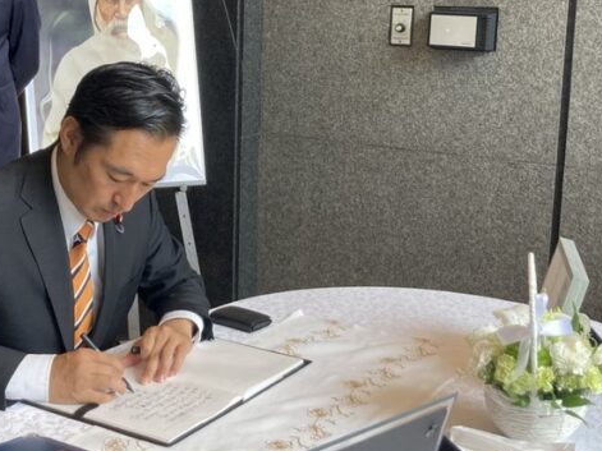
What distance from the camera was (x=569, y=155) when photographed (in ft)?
10.1

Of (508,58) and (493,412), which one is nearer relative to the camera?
(493,412)

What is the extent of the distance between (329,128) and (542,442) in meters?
2.06

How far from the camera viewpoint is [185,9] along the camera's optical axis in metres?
3.22

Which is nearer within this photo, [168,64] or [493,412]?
[493,412]

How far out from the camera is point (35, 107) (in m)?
3.16

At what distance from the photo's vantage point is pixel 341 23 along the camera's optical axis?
3.37 metres

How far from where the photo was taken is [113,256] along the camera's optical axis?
1.87 metres

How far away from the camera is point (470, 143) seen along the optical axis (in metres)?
3.22

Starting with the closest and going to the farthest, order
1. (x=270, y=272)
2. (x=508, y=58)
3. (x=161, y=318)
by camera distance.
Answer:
(x=161, y=318) < (x=508, y=58) < (x=270, y=272)

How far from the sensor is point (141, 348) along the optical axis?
1.71 m

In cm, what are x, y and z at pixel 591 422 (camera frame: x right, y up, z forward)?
(43, -29, 163)

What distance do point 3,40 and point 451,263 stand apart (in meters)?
1.53

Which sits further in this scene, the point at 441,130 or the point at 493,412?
the point at 441,130

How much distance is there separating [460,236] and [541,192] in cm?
29

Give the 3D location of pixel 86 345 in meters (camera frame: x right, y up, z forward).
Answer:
(-0.38, -0.21, 1.82)

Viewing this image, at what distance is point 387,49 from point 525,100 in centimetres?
46

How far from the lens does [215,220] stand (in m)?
3.65

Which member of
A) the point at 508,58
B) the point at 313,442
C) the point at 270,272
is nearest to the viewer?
the point at 313,442

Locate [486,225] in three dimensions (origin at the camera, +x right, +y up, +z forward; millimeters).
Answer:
(552, 2, 3235)

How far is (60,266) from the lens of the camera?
1.72 metres

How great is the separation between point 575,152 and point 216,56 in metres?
1.22

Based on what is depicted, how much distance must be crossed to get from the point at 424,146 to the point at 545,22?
516mm
